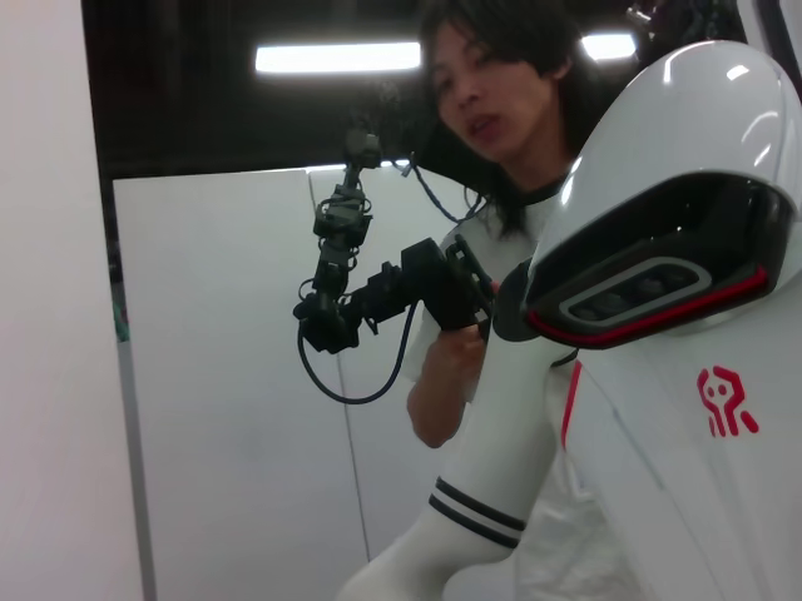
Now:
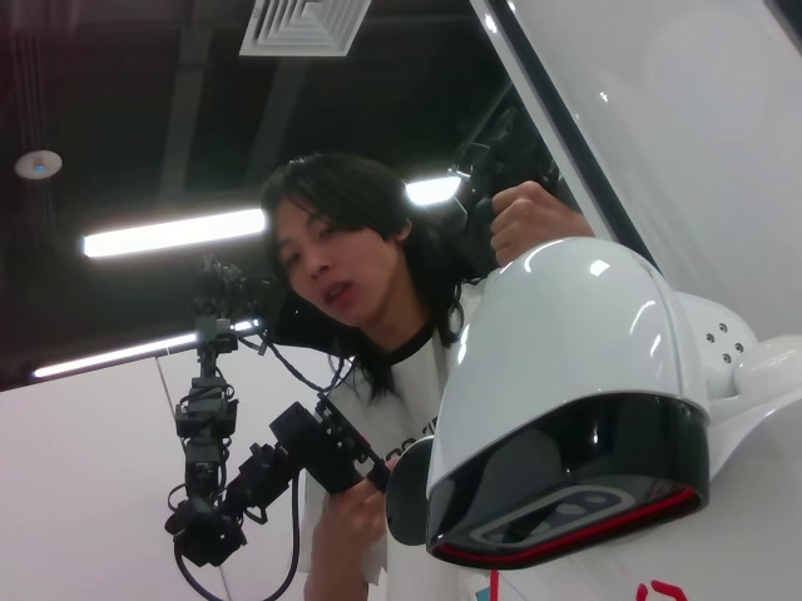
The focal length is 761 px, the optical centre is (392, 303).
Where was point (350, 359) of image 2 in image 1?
[486, 196]
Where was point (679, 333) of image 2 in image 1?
[793, 133]
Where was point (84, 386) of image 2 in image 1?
[243, 184]
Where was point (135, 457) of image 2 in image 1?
[279, 256]
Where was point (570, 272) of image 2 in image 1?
[708, 72]
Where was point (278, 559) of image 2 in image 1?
[390, 370]
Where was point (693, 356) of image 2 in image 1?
[801, 157]
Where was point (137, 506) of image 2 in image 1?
[274, 298]
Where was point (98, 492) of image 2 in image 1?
[243, 279]
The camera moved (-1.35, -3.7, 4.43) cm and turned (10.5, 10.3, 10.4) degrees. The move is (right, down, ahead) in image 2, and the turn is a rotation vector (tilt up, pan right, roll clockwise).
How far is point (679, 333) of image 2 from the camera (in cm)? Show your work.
Match in image 1: (793, 133)
Lens distortion: small
Corrected for the turn = (793, 133) rotated by (-10.5, -10.3, -10.4) degrees = (603, 231)
Parallax in y = 231 - 333 = -102 px
Pixels from centre = 231 - 303 = -72 px
Depth = (focal length × move down - pixels from centre × move ahead) / parallax = (761 × (-3.7) - (-72) × 4.43) / (-102) = (-2815.7 - (-318.96)) / (-102) = -2496.74 / (-102) = 24.5 cm
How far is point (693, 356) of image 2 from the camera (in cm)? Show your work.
Match in image 1: (801, 157)
Lens distortion: small
Corrected for the turn = (801, 157) rotated by (-10.5, -10.3, -10.4) degrees = (614, 250)
Parallax in y = 250 - 356 = -106 px
Pixels from centre = 250 - 303 = -53 px
Depth = (focal length × move down - pixels from centre × move ahead) / parallax = (761 × (-3.7) - (-53) × 4.43) / (-106) = (-2815.7 - (-234.79)) / (-106) = -2580.91 / (-106) = 24.3 cm
